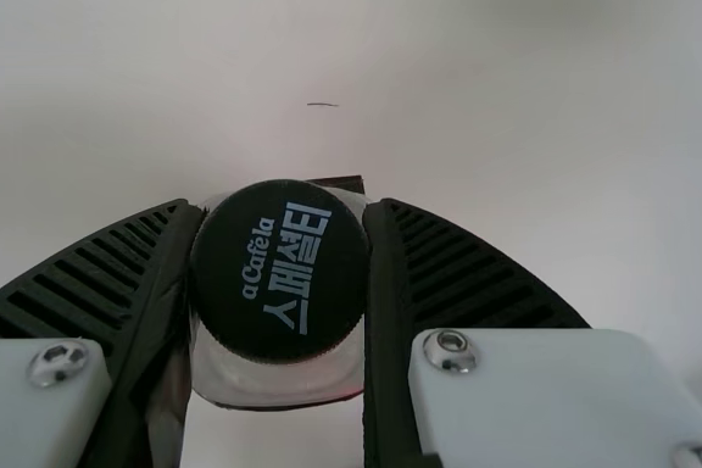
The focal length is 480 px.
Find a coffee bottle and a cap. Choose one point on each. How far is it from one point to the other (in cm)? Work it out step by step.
Coffee bottle: at (282, 294), depth ≈ 9.8 cm
Cap: at (278, 267), depth ≈ 10.0 cm
Gap across the image ≈ 0.5 cm
Depth gap = 10.0 − 9.8 = 0.2 cm
Straight-line distance = √(gap across the image² + depth gap²) = √(0.5² + 0.2²) = 0.5 cm
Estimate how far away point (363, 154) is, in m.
0.351
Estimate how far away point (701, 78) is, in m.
0.418
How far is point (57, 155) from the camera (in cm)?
31.9
